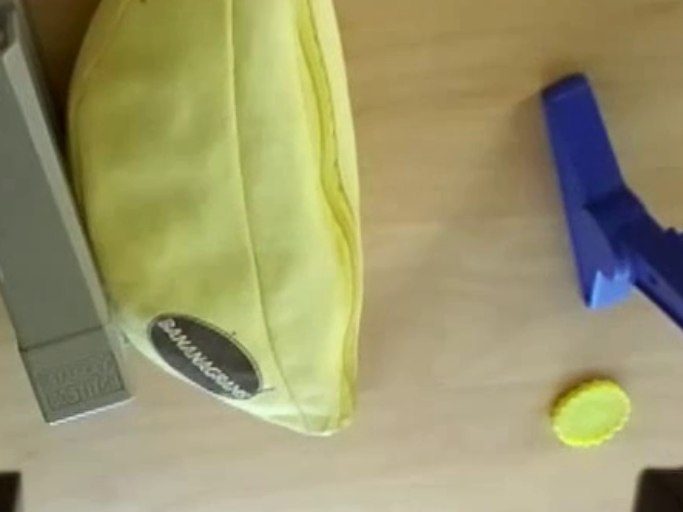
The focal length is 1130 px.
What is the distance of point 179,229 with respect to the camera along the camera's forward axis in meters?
0.350

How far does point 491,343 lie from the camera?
47.0 centimetres

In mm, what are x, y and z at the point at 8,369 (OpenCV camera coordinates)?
(-125, 42, 411)

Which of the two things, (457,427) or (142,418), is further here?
(457,427)

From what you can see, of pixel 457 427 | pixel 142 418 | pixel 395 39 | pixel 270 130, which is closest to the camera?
pixel 270 130

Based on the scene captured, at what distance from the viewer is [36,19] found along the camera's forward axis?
1.152 feet

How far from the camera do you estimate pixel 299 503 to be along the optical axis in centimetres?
48.9

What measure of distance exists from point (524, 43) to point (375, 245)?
8.5cm

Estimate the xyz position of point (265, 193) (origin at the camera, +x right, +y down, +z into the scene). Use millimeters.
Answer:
(-24, -19, 349)

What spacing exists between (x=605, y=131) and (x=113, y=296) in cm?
17.8

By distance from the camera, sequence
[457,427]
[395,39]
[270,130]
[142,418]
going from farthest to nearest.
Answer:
[457,427], [142,418], [395,39], [270,130]

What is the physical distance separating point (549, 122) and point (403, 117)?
0.169 ft

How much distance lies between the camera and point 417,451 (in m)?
0.491

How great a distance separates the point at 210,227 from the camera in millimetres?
352

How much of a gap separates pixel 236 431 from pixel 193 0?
7.65 inches

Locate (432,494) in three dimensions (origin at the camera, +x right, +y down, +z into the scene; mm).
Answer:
(39, 105, 507)

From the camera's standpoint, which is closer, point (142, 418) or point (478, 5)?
point (478, 5)

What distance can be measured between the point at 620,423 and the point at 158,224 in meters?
0.247

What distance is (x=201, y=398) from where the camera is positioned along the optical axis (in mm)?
444

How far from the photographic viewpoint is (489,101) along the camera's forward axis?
0.412 metres

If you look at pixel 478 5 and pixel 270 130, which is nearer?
pixel 270 130

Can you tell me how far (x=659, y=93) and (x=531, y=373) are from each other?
0.122 m

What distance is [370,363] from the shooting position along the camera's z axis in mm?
459
